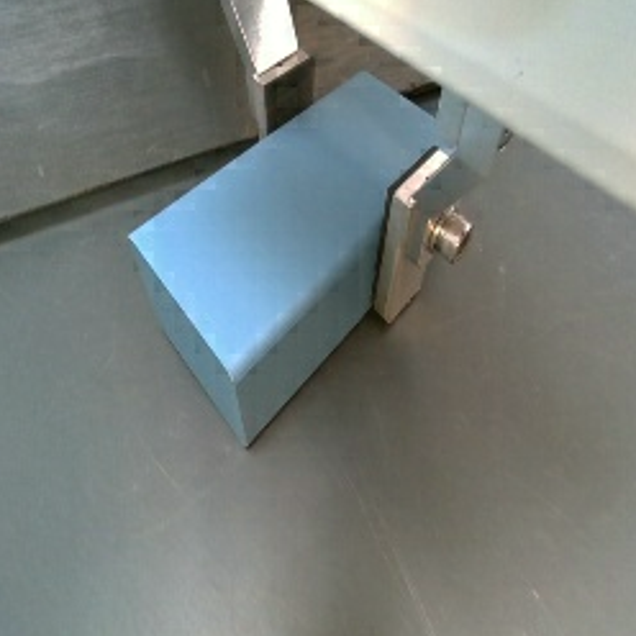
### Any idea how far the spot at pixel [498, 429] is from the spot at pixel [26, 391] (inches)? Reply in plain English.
Taking depth into account, the spot at pixel [498, 429] and the spot at pixel [26, 391] are 5.8 in apart.

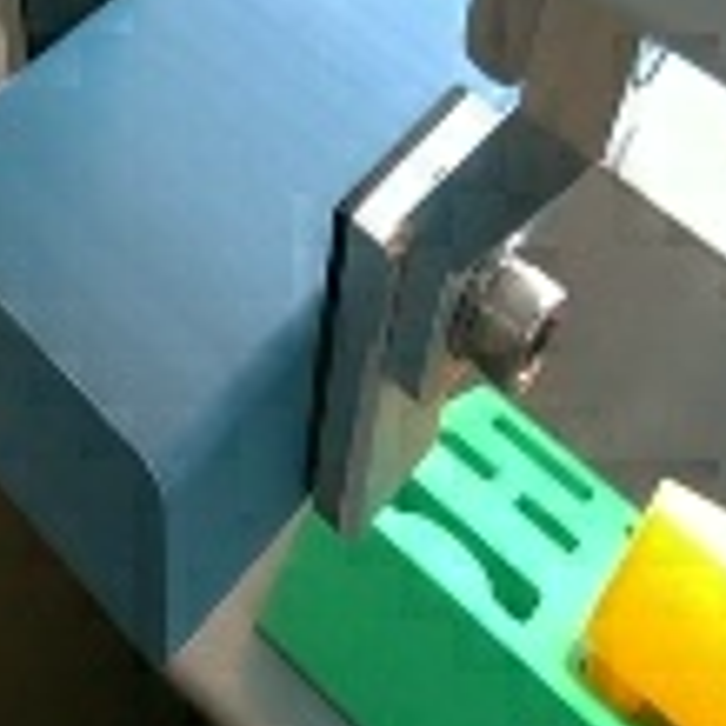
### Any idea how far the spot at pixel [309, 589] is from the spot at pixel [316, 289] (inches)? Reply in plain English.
Taking depth into account, the spot at pixel [309, 589] and the spot at pixel [316, 289] are 9.8 in apart.

